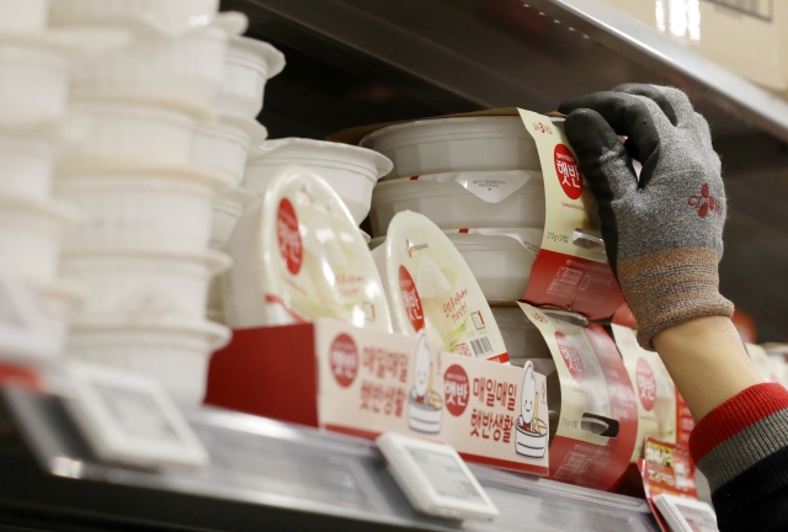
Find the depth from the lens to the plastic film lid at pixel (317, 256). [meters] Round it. 0.96
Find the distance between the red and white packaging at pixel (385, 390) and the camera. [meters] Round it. 0.90
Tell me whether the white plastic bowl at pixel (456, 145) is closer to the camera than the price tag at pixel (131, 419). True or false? False
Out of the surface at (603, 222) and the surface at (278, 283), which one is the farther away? surface at (603, 222)
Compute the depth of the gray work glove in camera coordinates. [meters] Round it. 1.20
